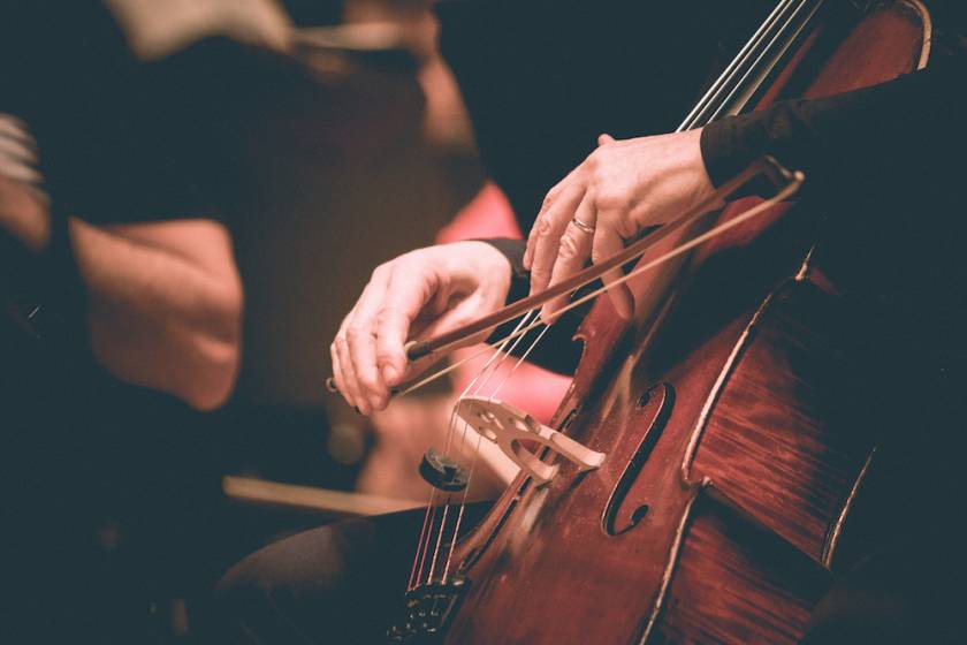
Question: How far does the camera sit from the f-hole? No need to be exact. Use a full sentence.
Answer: The f-hole sits 0.53 m from the camera.

